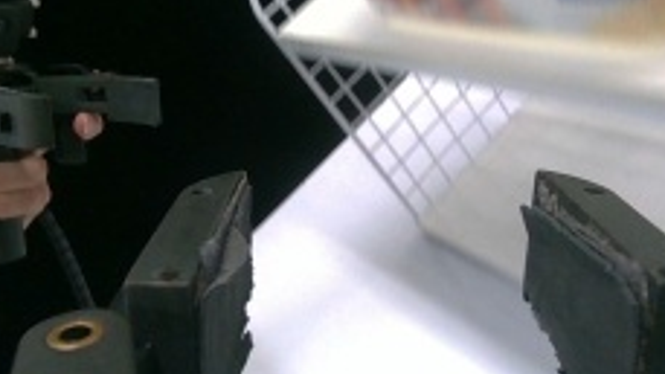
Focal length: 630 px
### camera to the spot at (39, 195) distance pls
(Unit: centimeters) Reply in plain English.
37.5 cm from the camera.

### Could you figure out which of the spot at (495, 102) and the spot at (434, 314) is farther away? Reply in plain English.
The spot at (495, 102) is farther.

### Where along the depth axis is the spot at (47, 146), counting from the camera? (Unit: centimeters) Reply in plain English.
Looks like 27.5 cm.

